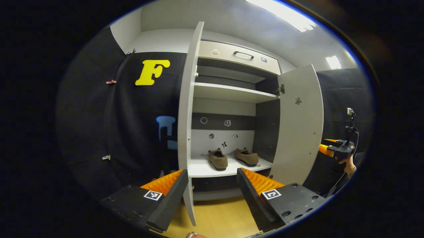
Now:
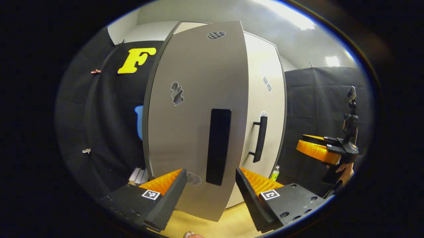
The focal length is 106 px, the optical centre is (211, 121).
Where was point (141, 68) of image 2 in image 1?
[159, 81]
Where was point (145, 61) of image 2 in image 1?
[161, 73]
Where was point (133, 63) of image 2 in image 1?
[150, 75]
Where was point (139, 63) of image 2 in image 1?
[156, 76]
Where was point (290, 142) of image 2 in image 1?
hidden
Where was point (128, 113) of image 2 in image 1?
[150, 122]
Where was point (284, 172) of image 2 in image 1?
hidden
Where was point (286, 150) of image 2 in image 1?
hidden
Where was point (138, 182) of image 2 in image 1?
hidden
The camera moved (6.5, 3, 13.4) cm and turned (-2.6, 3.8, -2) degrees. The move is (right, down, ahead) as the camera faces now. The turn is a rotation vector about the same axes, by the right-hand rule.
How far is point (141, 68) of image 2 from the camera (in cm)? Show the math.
In image 1: (159, 81)
Lens distortion: too large to triangulate
Depth by eye ≈ 65.3 cm
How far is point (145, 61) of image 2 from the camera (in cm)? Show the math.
In image 1: (161, 73)
Lens distortion: too large to triangulate
Depth by eye ≈ 65.6 cm
